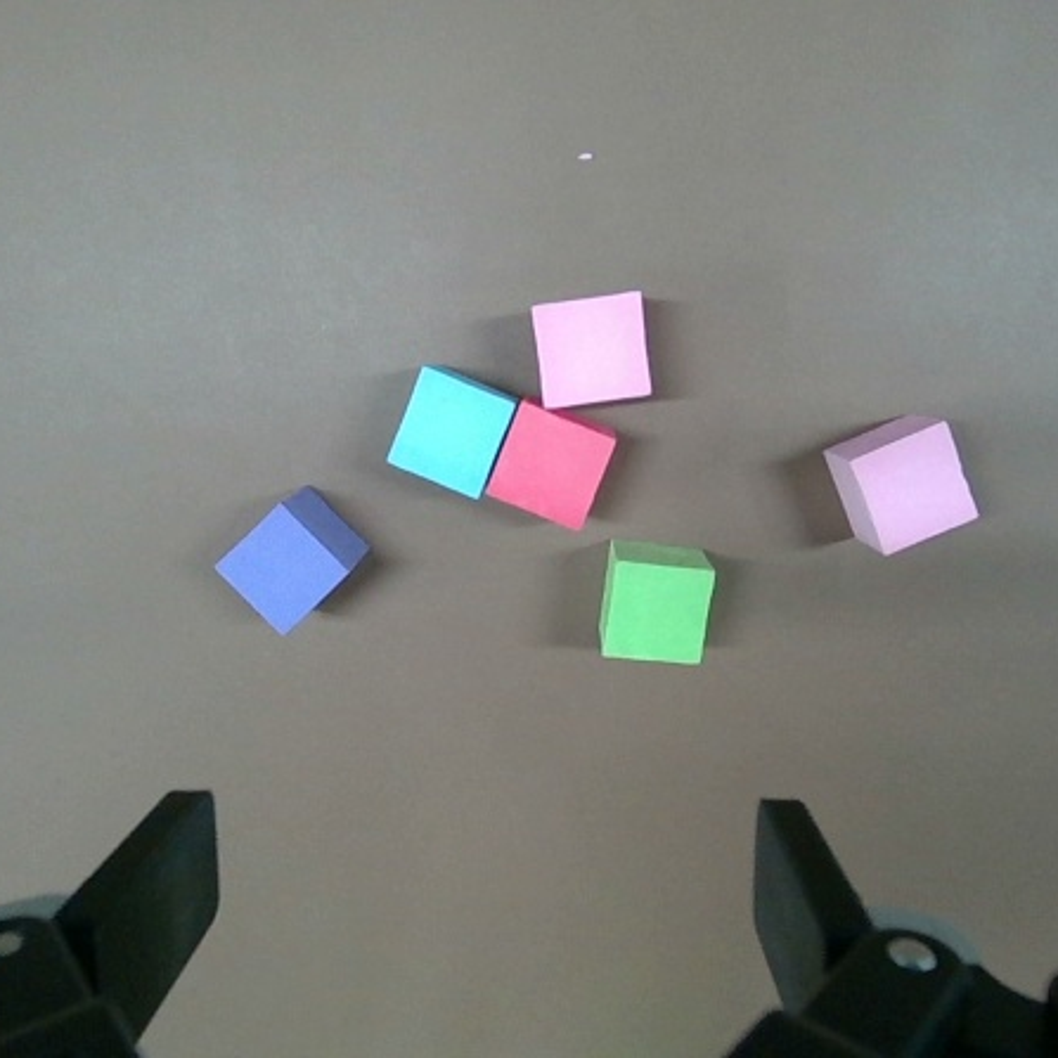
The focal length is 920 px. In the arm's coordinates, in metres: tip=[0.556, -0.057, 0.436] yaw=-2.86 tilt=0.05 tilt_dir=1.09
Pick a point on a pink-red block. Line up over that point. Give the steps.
Pink-red block: pixel (555, 455)
Spot straight below the gripper: (552, 512)
Error right in the image ≈ 0.004 m
Error up in the image ≈ 0.042 m
Image right, in the arm's axes = (cos(yaw), sin(yaw)) = (cos(-2.86), sin(-2.86)) = (-0.961, -0.278)
Image up, in the arm's axes = (-sin(yaw), cos(yaw)) = (0.278, -0.961)
Move = error right * image right + error up * image up = 0.004 * (-0.961, -0.278) + 0.042 * (0.278, -0.961) = (0.008, -0.041) m
Goal = tip + move = (0.556, -0.057) + (0.008, -0.041) = (0.564, -0.098) m
Length of the move = sqrt(0.008^2 + (-0.041)^2) = 0.042 m
Lined up before moving (within 0.02 m)? 0.042 >= 0.02, so no
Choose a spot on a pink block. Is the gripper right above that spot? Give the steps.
Pink block: pixel (898, 476)
Spot straight below the gripper: (552, 512)
Error right in the image ≈ 0.203 m
Error up in the image ≈ 0.027 m
Image right, in the arm's axes = (cos(yaw), sin(yaw)) = (cos(-2.86), sin(-2.86)) = (-0.961, -0.278)
Image up, in the arm's axes = (-sin(yaw), cos(yaw)) = (0.278, -0.961)
Move = error right * image right + error up * image up = 0.203 * (-0.961, -0.278) + 0.027 * (0.278, -0.961) = (-0.188, -0.082) m
Goal = tip + move = (0.556, -0.057) + (-0.188, -0.082) = (0.368, -0.139) m
Length of the move = sqrt((-0.188)^2 + (-0.082)^2) = 0.205 m
Lined up (within 0.02 m)? 0.205 >= 0.02, so no
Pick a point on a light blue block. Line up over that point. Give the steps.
Light blue block: pixel (455, 420)
Spot straight below the gripper: (552, 512)
Error right in the image ≈ -0.054 m
Error up in the image ≈ 0.064 m
Image right, in the arm's axes = (cos(yaw), sin(yaw)) = (cos(-2.86), sin(-2.86)) = (-0.961, -0.278)
Image up, in the arm's axes = (-sin(yaw), cos(yaw)) = (0.278, -0.961)
Move = error right * image right + error up * image up = -0.054 * (-0.961, -0.278) + 0.064 * (0.278, -0.961) = (0.070, -0.046) m
Goal = tip + move = (0.556, -0.057) + (0.070, -0.046) = (0.626, -0.103) m
Length of the move = sqrt(0.070^2 + (-0.046)^2) = 0.084 m
Lined up before moving (within 0.02 m)? 0.084 >= 0.02, so no
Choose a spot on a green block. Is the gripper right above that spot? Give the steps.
Green block: pixel (656, 609)
Spot straight below the gripper: (552, 512)
Error right in the image ≈ 0.063 m
Error up in the image ≈ -0.052 m
Image right, in the arm's axes = (cos(yaw), sin(yaw)) = (cos(-2.86), sin(-2.86)) = (-0.961, -0.278)
Image up, in the arm's axes = (-sin(yaw), cos(yaw)) = (0.278, -0.961)
Move = error right * image right + error up * image up = 0.063 * (-0.961, -0.278) + (-0.052) * (0.278, -0.961) = (-0.075, 0.032) m
Goal = tip + move = (0.556, -0.057) + (-0.075, 0.032) = (0.481, -0.025) m
Length of the move = sqrt((-0.075)^2 + 0.032^2) = 0.082 m
Lined up (within 0.02 m)? 0.082 >= 0.02, so no
